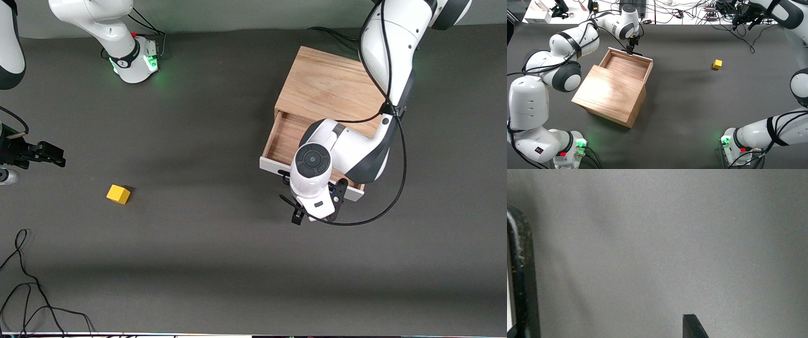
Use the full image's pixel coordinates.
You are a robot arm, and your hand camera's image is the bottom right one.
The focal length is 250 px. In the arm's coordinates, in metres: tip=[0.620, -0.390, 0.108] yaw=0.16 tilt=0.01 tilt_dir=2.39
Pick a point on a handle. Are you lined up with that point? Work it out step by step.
Handle: pixel (515, 273)
Going straight down, the gripper lands at: (618, 284)
Offset right in the picture ≈ -0.041 m
Offset up in the picture ≈ 0.050 m
Picture right, in the arm's axes = (cos(yaw), sin(yaw)) = (cos(0.16), sin(0.16)) = (0.987, 0.159)
Picture up, in the arm's axes = (-sin(yaw), cos(yaw)) = (-0.159, 0.987)
Move = offset right × picture right + offset up × picture up = -0.041 × (0.987, 0.159) + 0.050 × (-0.159, 0.987) = (-0.048, 0.043) m
New position = tip + move = (0.620, -0.390) + (-0.048, 0.043) = (0.572, -0.347) m
Length of the move = √((-0.048)² + 0.043²) = 0.064 m
Lined up (within 0.02 m)? 0.064 ≥ 0.02, so no
